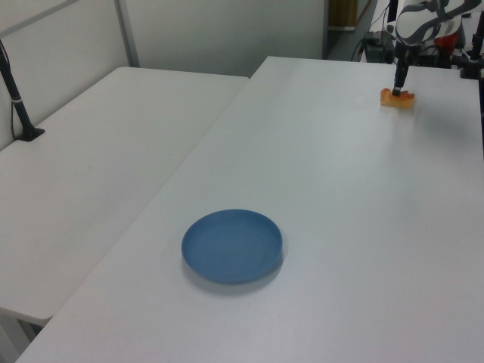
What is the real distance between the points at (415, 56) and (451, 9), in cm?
29.7
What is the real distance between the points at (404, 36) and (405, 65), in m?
0.19
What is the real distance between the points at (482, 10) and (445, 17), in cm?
7.9
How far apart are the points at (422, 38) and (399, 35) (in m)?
0.06
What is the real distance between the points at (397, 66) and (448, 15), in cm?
32.7
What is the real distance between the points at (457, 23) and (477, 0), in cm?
18.8
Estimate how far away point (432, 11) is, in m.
1.16
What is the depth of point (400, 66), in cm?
142.7
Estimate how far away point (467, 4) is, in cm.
107.7
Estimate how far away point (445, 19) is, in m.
1.14
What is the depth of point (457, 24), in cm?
124.8
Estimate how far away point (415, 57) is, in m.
1.41
